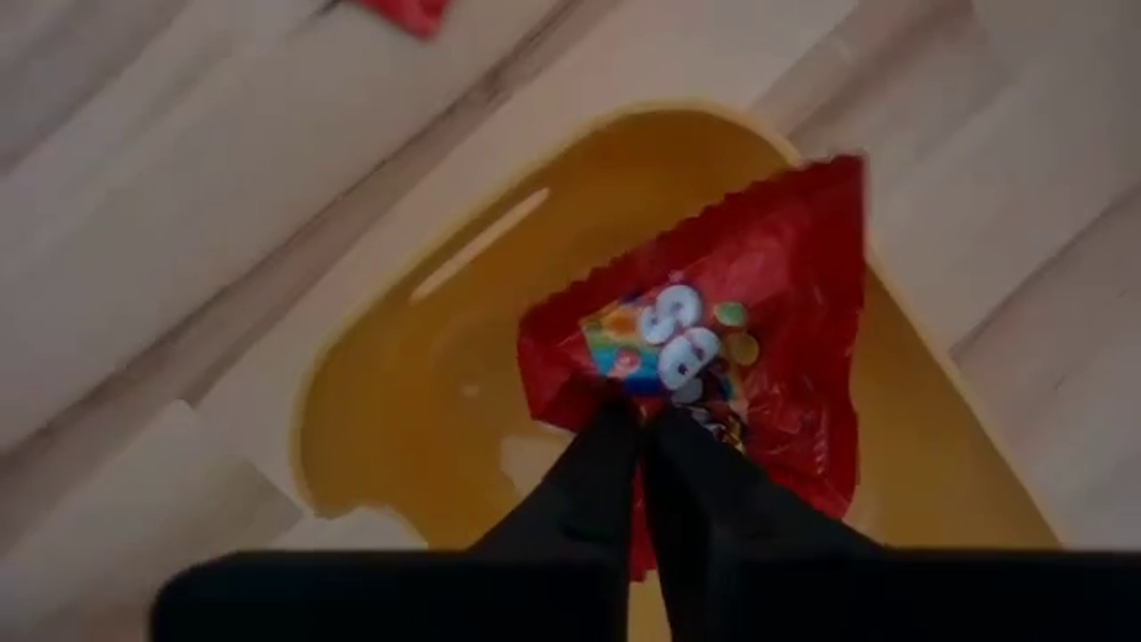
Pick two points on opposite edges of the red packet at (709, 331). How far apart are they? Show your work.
Actual size: about 5.9 cm
Opposite edges: (521, 325), (855, 337)
Size in pixels = sqrt((855 - 521)^2 + (337 - 325)^2) = 334 px
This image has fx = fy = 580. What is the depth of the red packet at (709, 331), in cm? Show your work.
Distance from the camera = focal length * actual size / size in pixels = 580 * 5.9 / 334 = 10.2 cm
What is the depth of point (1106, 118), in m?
0.165
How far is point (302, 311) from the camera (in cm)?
15.0
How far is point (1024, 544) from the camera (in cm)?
17.5
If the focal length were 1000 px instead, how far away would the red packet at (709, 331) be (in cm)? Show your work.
Distance from the camera = focal length * actual size / size in pixels = 1000 * 5.9 / 334 = 17.7 cm
